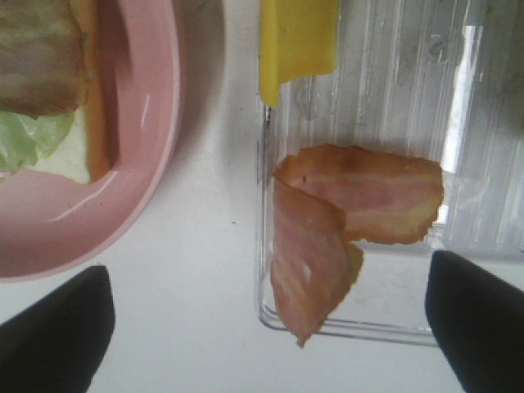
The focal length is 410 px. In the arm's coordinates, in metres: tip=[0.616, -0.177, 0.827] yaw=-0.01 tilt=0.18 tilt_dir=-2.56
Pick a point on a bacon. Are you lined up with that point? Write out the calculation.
Bacon: pixel (315, 266)
Where the gripper would land: (270, 244)
Error right in the image ~ 0.015 m
Error up in the image ~ 0.003 m
Image right, in the arm's axes = (cos(yaw), sin(yaw)) = (cos(-0.01), sin(-0.01)) = (1.000, -0.010)
Image up, in the arm's axes = (-sin(yaw), cos(yaw)) = (0.010, 1.000)
Move = error right * image right + error up * image up = 0.015 * (1.000, -0.010) + 0.003 * (0.010, 1.000) = (0.015, 0.003) m
Target = tip + move = (0.616, -0.177) + (0.015, 0.003) = (0.631, -0.174) m
Distance to move = sqrt(0.015**2 + 0.003**2) = 0.015 m
Lined up (within 0.02 m)? 0.015 < 0.02, so yes
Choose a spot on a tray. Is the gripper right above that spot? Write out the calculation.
Tray: pixel (426, 83)
Where the gripper would land: (270, 244)
Error right in the image ~ 0.058 m
Error up in the image ~ 0.043 m
Image right, in the arm's axes = (cos(yaw), sin(yaw)) = (cos(-0.01), sin(-0.01)) = (1.000, -0.010)
Image up, in the arm's axes = (-sin(yaw), cos(yaw)) = (0.010, 1.000)
Move = error right * image right + error up * image up = 0.058 * (1.000, -0.010) + 0.043 * (0.010, 1.000) = (0.058, 0.042) m
Target = tip + move = (0.616, -0.177) + (0.058, 0.042) = (0.674, -0.135) m
Distance to move = sqrt(0.058**2 + 0.042**2) = 0.072 m
Lined up (within 0.02 m)? 0.072 >= 0.02, so no
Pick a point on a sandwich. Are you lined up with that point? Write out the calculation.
Sandwich: pixel (53, 127)
Where the gripper would land: (270, 244)
Error right in the image ~ -0.089 m
Error up in the image ~ 0.027 m
Image right, in the arm's axes = (cos(yaw), sin(yaw)) = (cos(-0.01), sin(-0.01)) = (1.000, -0.010)
Image up, in the arm's axes = (-sin(yaw), cos(yaw)) = (0.010, 1.000)
Move = error right * image right + error up * image up = -0.089 * (1.000, -0.010) + 0.027 * (0.010, 1.000) = (-0.089, 0.028) m
Target = tip + move = (0.616, -0.177) + (-0.089, 0.028) = (0.527, -0.149) m
Distance to move = sqrt((-0.089)**2 + 0.028**2) = 0.093 m
Lined up (within 0.02 m)? 0.093 >= 0.02, so no
